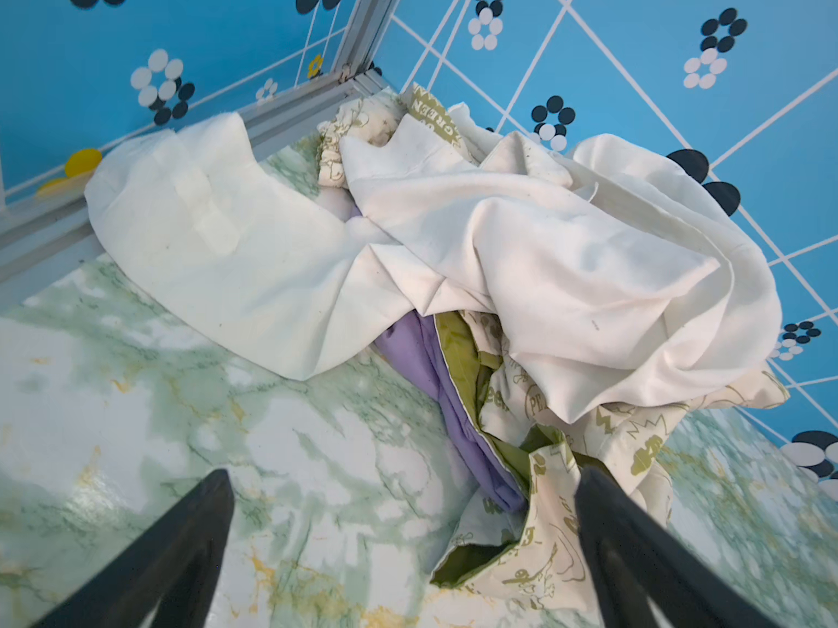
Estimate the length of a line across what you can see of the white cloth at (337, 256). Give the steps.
Physical size ~ 42.4 cm
Edges: (97, 235), (775, 295)
Size in the image = sqrt((775 - 97)**2 + (295 - 235)**2) = 681 px
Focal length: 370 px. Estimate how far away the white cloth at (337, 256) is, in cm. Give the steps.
Distance = focal length * physical size / size in the image = 370 * 42.4 / 681 = 23.0 cm
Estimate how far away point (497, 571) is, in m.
0.22
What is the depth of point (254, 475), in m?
0.21
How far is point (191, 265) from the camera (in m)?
0.25
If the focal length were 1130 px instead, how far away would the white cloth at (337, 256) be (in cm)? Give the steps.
Distance = focal length * physical size / size in the image = 1130 * 42.4 / 681 = 70.4 cm
